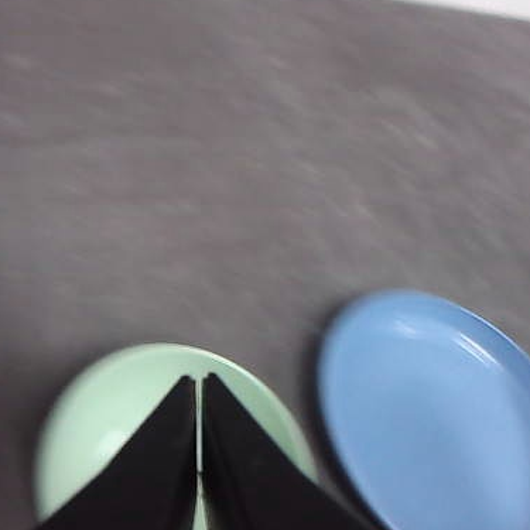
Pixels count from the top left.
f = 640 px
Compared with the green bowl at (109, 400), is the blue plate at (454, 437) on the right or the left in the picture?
right
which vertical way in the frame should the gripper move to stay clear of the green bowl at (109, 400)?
up
